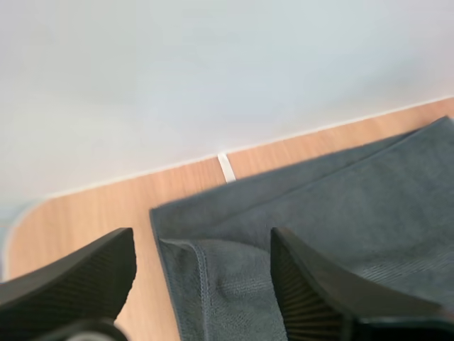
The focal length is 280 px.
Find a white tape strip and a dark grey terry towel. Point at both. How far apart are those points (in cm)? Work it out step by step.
White tape strip: at (229, 175), depth ≈ 29.4 cm
Dark grey terry towel: at (372, 205), depth ≈ 29.1 cm
Difference across the image ≈ 15.5 cm
Depth difference = 29.4 − 29.1 = 0.3 cm
Straight-line distance = √(difference across the image² + depth difference²) = √(15.5² + 0.3²) = 15.5 cm
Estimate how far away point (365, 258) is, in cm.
26.8
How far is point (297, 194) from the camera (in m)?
0.289
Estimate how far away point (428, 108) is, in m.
0.358
